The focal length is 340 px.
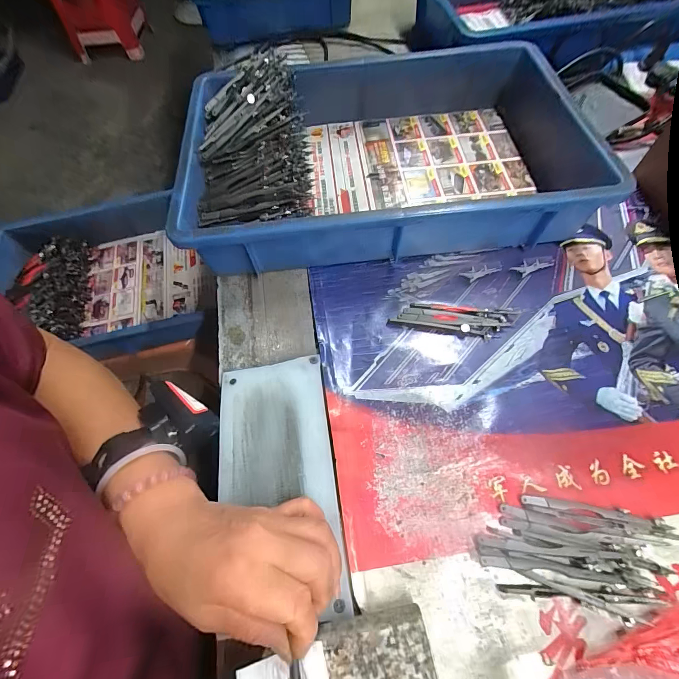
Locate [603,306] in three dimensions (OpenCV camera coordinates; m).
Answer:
(0.266, -0.033, 0.347)

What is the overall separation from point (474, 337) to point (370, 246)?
13.8 cm

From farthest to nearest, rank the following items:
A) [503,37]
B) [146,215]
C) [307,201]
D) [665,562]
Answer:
[146,215], [503,37], [307,201], [665,562]

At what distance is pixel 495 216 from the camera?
323 millimetres

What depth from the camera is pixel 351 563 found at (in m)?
0.254

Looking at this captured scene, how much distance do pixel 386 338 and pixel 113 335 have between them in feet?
1.294

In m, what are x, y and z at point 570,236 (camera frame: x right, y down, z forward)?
(0.254, -0.114, 0.378)

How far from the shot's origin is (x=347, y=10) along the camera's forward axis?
65.4 centimetres

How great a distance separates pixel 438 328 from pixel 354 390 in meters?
0.106

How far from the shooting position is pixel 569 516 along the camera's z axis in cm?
25.9

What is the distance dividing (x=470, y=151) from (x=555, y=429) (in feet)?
1.190

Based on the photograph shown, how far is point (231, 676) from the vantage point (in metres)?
0.219

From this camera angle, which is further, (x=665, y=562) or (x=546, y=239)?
(x=546, y=239)

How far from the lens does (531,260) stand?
0.373 m

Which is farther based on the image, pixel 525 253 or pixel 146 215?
pixel 146 215

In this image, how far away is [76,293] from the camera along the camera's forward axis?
597mm

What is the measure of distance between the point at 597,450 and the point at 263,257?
348 millimetres

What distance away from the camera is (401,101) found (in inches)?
18.66

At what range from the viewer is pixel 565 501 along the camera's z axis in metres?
0.265

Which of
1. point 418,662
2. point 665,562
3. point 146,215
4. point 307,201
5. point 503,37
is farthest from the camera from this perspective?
point 146,215

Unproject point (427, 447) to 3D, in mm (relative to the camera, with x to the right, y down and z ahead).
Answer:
(75, 91, 292)

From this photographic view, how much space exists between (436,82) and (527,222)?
266 mm

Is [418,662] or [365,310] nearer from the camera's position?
[418,662]
